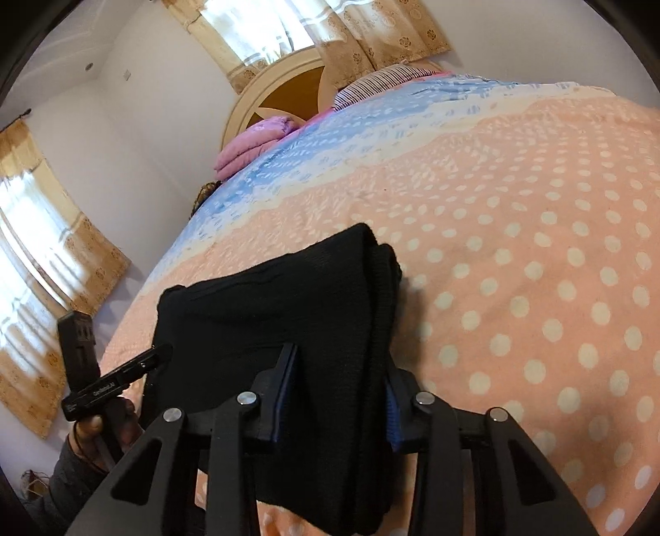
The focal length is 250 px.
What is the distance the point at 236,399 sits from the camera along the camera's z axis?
7.5cm

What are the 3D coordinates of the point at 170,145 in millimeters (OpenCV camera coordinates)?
(-1501, -1282, 1728)

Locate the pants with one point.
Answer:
(268, 297)

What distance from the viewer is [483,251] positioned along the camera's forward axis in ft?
0.380

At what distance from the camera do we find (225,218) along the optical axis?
633 mm

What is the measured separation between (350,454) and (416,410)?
0.035 m

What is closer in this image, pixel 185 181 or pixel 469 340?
pixel 469 340

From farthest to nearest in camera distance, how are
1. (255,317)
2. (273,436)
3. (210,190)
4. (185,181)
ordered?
(185,181), (210,190), (255,317), (273,436)

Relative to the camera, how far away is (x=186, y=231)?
3.323 feet

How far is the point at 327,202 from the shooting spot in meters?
0.306

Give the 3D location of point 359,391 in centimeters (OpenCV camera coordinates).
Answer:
(1.1, 4.4, 9.6)

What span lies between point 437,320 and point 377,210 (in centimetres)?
12.7

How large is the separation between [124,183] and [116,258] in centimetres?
70.7

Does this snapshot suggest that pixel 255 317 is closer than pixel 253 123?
Yes

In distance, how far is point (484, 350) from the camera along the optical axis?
0.296 ft

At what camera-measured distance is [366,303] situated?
4.62 inches

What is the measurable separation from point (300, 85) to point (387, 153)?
157.4 cm

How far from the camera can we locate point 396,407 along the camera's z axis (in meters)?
0.075
